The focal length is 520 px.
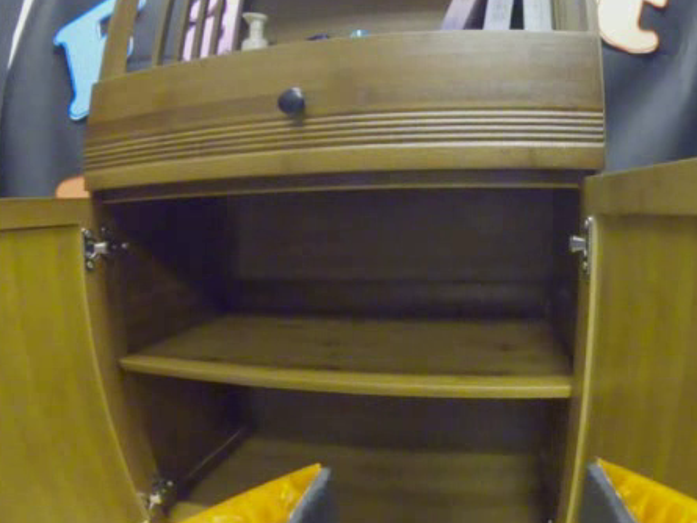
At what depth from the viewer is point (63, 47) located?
944mm

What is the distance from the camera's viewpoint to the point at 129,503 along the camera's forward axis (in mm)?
543

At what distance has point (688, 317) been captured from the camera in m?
0.23

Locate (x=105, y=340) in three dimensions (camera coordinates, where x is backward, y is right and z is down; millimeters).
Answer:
(-548, -298, 102)

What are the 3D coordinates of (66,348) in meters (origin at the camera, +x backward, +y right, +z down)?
(-0.488, -0.321, 0.103)

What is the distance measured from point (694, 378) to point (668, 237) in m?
0.10

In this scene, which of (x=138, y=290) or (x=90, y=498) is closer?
(x=90, y=498)

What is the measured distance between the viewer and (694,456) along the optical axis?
0.21m

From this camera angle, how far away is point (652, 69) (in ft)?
2.81

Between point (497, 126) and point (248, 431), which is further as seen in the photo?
point (248, 431)

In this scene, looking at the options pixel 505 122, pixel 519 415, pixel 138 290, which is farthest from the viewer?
pixel 519 415

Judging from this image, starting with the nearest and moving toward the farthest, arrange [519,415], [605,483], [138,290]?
1. [605,483]
2. [138,290]
3. [519,415]

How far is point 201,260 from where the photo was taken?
77.1cm

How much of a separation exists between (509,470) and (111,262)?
68.3 cm

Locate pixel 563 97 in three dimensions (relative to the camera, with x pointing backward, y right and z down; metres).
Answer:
(-0.394, 0.185, -0.170)

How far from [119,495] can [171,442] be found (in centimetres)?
14.3

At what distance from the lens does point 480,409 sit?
0.81 meters

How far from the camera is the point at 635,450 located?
0.951 ft

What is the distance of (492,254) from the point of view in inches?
30.82

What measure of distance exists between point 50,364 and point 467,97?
51.9 centimetres

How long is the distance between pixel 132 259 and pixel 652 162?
0.96 m

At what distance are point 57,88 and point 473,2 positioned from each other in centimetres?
93.0

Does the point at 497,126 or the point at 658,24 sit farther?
the point at 658,24
